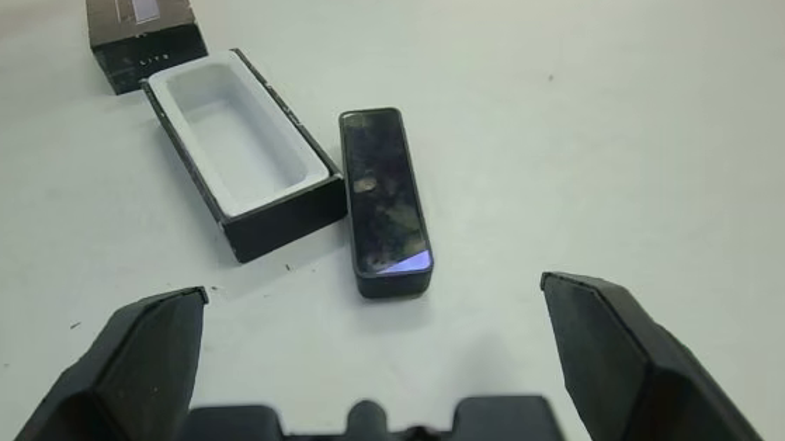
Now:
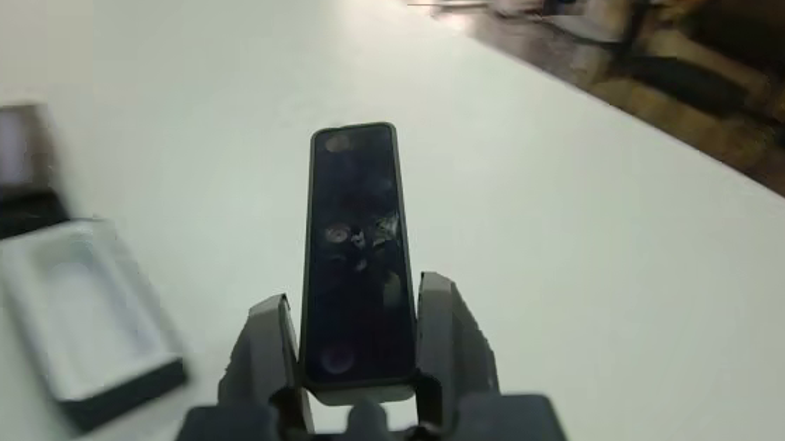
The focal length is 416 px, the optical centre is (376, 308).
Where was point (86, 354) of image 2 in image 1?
[235, 188]
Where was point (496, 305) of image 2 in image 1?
[703, 140]
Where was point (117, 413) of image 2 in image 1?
[273, 243]
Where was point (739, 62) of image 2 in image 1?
out of view
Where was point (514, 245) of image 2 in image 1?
[720, 72]
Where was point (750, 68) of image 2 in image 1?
out of view
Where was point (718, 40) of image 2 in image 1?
out of view
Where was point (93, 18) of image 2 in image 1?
out of view
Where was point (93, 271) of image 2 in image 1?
[231, 110]
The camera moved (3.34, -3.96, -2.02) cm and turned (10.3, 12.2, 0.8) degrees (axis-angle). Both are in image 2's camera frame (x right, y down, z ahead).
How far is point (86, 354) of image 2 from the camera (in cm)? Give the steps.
Same point in image 1: (235, 188)
Lens distortion: small
Without the rotation = (235, 188) rotated by (-10.3, -12.2, -0.8) degrees = (133, 261)
Shift in y = 261 - 354 = -93 px
Pixels from centre = 261 - 308 = -47 px
Depth = (focal length * move down - pixels from centre * move ahead) / shift = (416 * (-3.96) - (-47) * (-2.02)) / (-93) = (-1647.36 - 94.94) / (-93) = -1742.3 / (-93) = 18.7 cm
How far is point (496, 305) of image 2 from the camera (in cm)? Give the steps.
Same point in image 1: (703, 140)
Lens distortion: small
Without the rotation = (703, 140) rotated by (-10.3, -12.2, -0.8) degrees = (566, 234)
Shift in y = 234 - 305 = -71 px
Pixels from centre = 234 - 308 = -74 px
Depth = (focal length * move down - pixels from centre * move ahead) / shift = (416 * (-3.96) - (-74) * (-2.02)) / (-71) = (-1647.36 - 149.48) / (-71) = -1796.84 / (-71) = 25.3 cm
